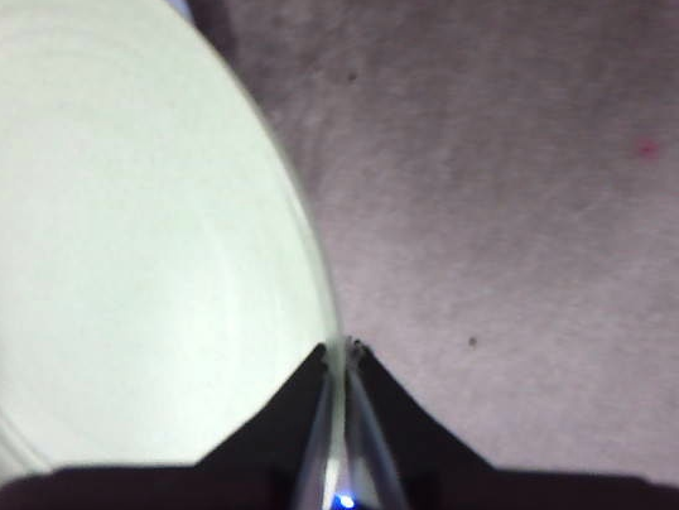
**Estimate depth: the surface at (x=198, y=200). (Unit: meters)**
0.161 meters

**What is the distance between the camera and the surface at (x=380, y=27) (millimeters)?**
318 millimeters

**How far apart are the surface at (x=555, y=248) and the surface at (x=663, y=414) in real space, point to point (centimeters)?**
9.9 centimeters

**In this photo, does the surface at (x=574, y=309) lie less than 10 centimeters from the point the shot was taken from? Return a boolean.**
false

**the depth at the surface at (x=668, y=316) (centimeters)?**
28.3 centimeters

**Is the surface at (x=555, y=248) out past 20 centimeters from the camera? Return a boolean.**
true

